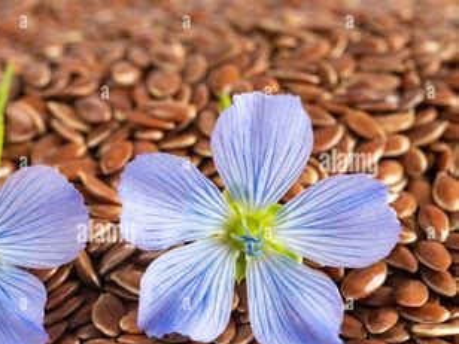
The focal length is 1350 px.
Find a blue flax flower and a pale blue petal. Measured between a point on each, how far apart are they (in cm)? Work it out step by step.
Blue flax flower: pixel (251, 233), depth ≈ 9.4 cm
Pale blue petal: pixel (340, 222), depth ≈ 9.4 cm
Difference across the image ≈ 0.6 cm
Depth difference = 9.4 - 9.4 = 0.0 cm
Straight-line distance = sqrt(difference across the image^2 + depth difference^2) = sqrt(0.6^2 + 0.0^2) = 0.6 cm
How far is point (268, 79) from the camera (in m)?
0.119
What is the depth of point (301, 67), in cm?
12.1
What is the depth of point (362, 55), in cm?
12.5
